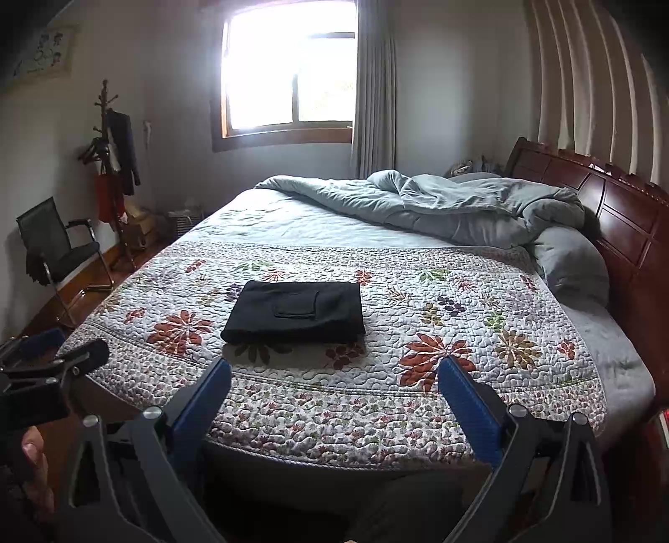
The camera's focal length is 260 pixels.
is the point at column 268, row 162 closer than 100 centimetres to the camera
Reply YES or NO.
NO

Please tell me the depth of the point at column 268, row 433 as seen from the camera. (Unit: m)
0.374 metres

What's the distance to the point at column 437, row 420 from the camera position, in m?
0.386 metres

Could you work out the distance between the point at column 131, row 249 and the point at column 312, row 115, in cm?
220.1 centimetres

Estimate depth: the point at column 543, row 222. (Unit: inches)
31.0 inches

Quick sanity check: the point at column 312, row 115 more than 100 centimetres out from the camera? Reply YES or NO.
YES

